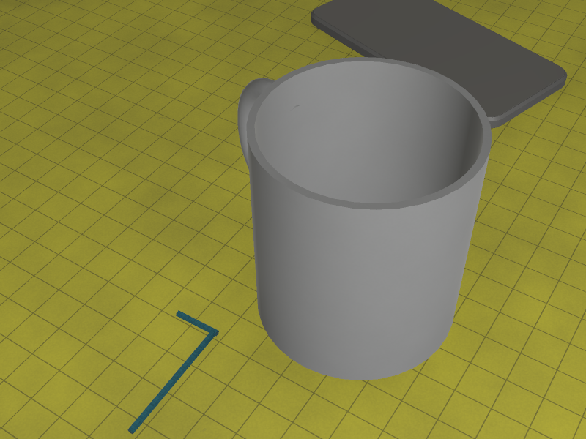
> what depth is the mug seen at (355, 256) at
1. 123.0 centimetres
2. 12.7 centimetres
3. 57.8 centimetres
4. 27.1 centimetres
4
> Which one's further back, the spot at pixel (390, 94) or the phone seen at (445, 50)?
1. the phone seen at (445, 50)
2. the spot at pixel (390, 94)
1
> What's the camera's distance to the hex key seen at (179, 371)?
1. 22.5 centimetres
2. 46.9 centimetres
3. 32.5 centimetres
4. 67.7 centimetres
3
> how far away is the spot at pixel (144, 129) from the camera in this shot
1. 44.4 centimetres
2. 91.9 centimetres
1
